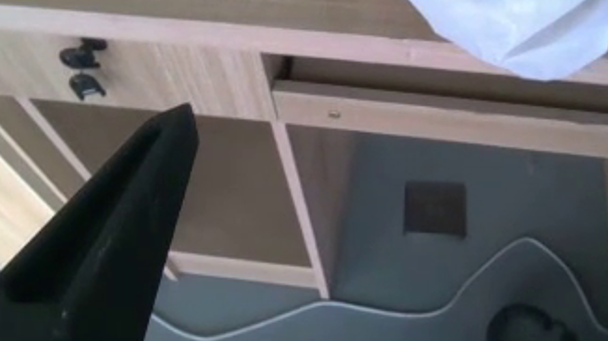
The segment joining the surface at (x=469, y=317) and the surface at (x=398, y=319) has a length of 120 mm.
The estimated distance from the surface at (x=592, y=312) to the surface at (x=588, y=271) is 73 mm.
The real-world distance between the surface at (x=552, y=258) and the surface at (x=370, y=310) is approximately 337 mm.
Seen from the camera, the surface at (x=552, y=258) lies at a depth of 1055 mm.
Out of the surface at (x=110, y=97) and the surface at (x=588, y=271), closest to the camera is the surface at (x=110, y=97).
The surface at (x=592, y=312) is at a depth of 997 mm.
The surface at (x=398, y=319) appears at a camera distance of 1040 mm.
